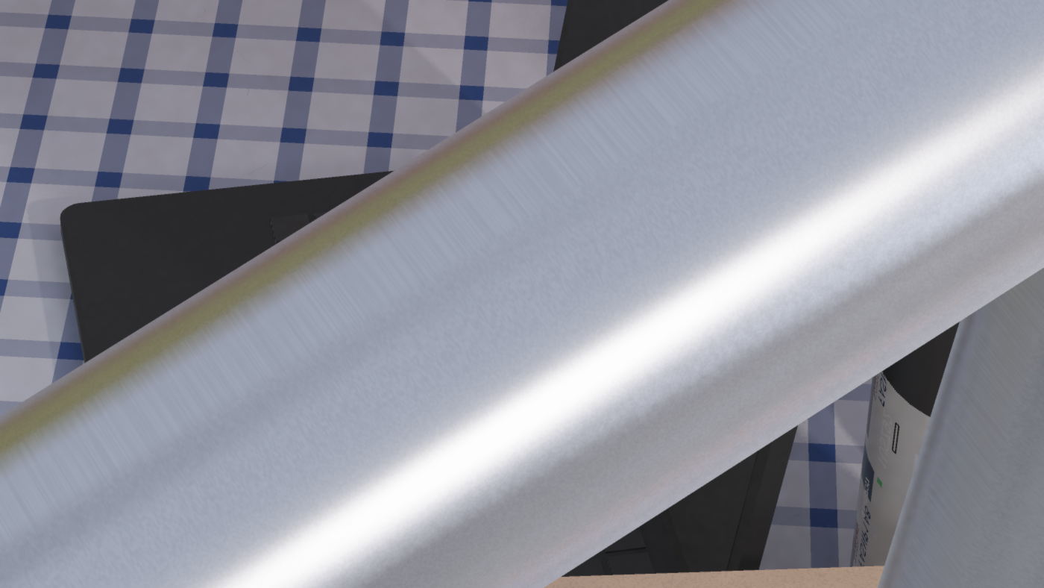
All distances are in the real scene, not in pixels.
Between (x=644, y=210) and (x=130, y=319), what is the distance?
3.138ft

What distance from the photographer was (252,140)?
1.632m

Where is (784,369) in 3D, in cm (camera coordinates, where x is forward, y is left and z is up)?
(58.7, -4.2, -1.2)

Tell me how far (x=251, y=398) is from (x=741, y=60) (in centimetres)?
9.4

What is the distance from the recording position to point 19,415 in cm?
59.0

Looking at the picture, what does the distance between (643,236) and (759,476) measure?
0.751 m

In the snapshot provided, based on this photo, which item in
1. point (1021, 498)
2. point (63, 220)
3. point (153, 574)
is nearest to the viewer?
point (153, 574)

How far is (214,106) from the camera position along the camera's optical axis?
1.651 m

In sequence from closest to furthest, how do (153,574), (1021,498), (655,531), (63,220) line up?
(153,574), (1021,498), (655,531), (63,220)

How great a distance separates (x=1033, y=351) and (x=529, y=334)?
131mm

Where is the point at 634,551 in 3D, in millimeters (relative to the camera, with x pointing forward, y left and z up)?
(1419, -43, -99)

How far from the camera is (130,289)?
153.2 centimetres

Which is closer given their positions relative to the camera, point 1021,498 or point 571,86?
point 571,86

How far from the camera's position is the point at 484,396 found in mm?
572

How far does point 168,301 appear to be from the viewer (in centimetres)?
152.6

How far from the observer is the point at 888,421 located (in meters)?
1.289

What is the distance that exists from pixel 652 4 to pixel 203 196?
242 mm

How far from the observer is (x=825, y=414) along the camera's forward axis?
150.2 cm

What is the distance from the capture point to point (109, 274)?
1.539m

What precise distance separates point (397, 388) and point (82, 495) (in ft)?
0.168

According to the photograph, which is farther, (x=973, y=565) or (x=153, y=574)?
(x=973, y=565)

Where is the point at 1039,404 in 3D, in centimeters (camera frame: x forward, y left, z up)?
(67.1, -9.4, -2.0)
